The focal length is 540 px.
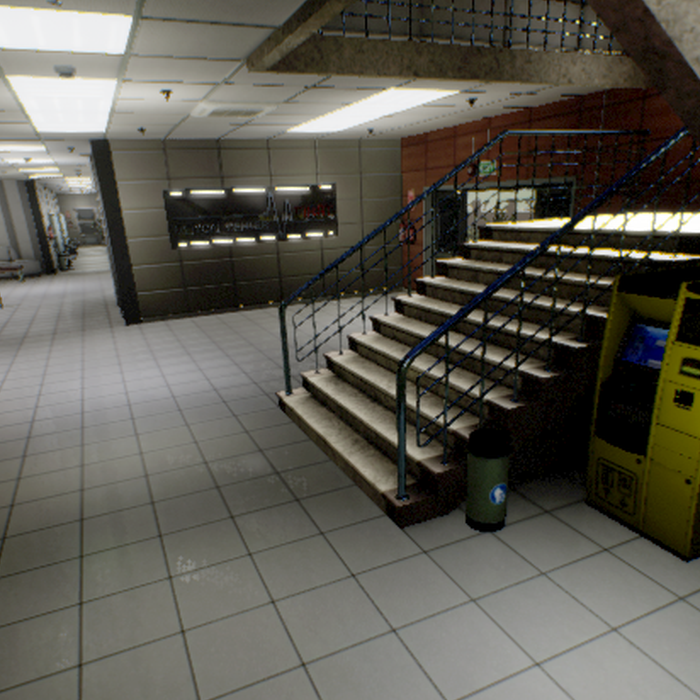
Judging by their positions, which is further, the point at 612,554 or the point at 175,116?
the point at 175,116

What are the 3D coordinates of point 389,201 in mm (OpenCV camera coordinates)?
(883, -3233, 12623)

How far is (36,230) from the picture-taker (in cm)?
2019

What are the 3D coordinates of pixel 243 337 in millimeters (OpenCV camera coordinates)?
(-1819, -167, 9356)

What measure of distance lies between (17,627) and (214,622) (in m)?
1.09

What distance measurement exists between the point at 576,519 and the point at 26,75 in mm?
6001

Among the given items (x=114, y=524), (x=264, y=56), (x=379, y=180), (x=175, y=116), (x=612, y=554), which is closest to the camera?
(x=612, y=554)

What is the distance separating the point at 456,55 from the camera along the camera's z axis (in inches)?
232

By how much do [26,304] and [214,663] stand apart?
13.9 metres

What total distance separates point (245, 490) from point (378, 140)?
32.3ft

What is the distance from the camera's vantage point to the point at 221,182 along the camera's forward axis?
434 inches

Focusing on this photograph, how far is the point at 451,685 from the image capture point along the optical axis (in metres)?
2.34

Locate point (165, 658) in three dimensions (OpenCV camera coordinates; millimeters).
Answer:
(-926, 1551, 2555)

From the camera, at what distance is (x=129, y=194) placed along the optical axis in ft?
34.1

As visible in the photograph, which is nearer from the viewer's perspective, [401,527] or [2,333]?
[401,527]

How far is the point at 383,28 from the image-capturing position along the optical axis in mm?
5873

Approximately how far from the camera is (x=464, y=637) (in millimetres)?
2615

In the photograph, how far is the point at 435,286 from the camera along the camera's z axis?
5942 mm

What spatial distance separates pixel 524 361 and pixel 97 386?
5.51 metres

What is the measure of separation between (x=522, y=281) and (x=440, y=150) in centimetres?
825

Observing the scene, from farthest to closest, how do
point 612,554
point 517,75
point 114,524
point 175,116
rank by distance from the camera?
1. point 175,116
2. point 517,75
3. point 114,524
4. point 612,554

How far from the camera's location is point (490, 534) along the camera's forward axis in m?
3.48

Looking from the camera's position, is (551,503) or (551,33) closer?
(551,503)
